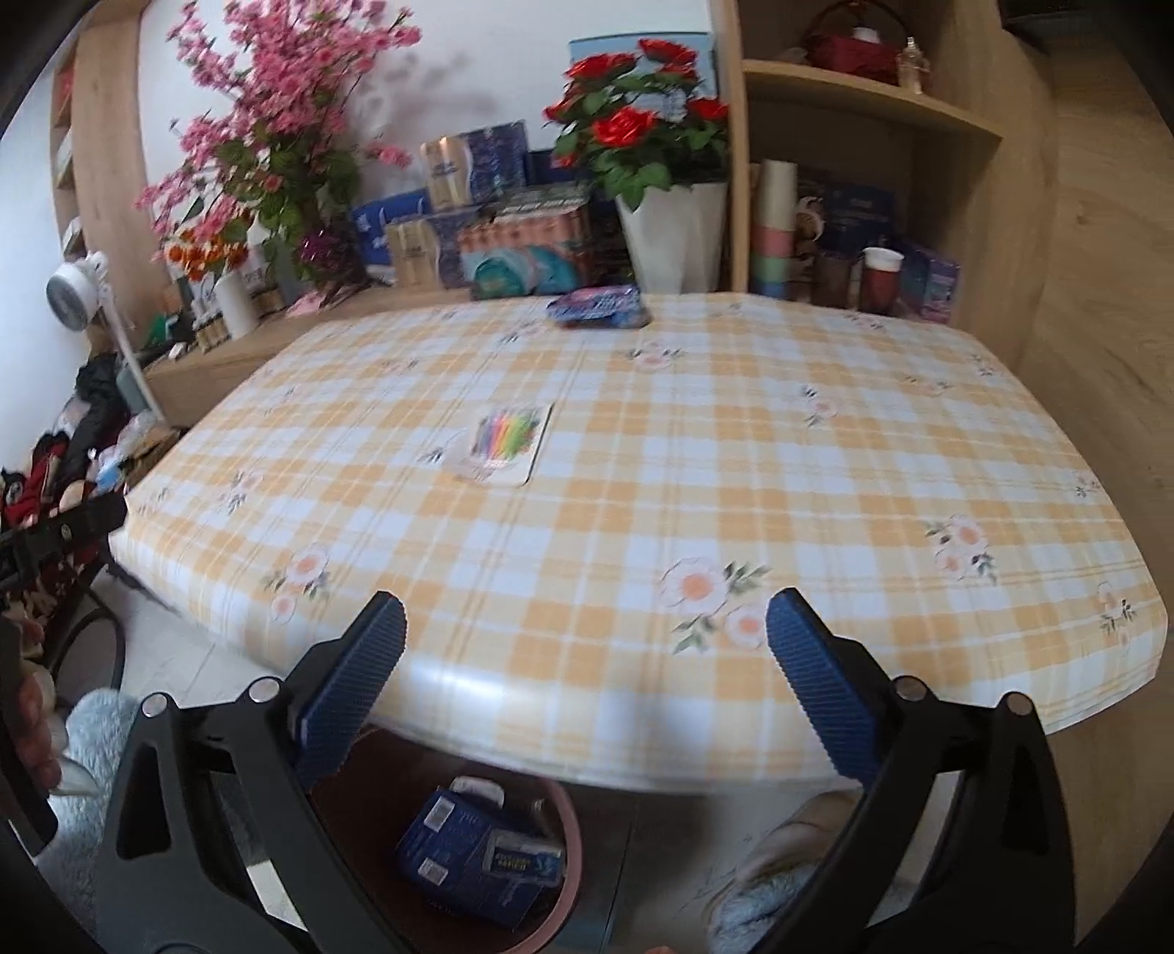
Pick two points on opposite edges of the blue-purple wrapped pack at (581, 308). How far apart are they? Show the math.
True size ≈ 12.2 cm
Edges: (546, 311), (645, 305)
Size in the image = √((645 - 546)² + (311 - 305)²) = 99 px
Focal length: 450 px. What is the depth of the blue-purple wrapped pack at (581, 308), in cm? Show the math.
Distance from the camera = focal length · true size / size in the image = 450 · 12.2 / 99 = 55.5 cm
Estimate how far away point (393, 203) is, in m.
0.86
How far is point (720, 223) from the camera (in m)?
0.58
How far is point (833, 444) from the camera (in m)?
0.33
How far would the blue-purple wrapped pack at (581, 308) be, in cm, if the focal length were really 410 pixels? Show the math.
Distance from the camera = focal length · true size / size in the image = 410 · 12.2 / 99 = 50.5 cm
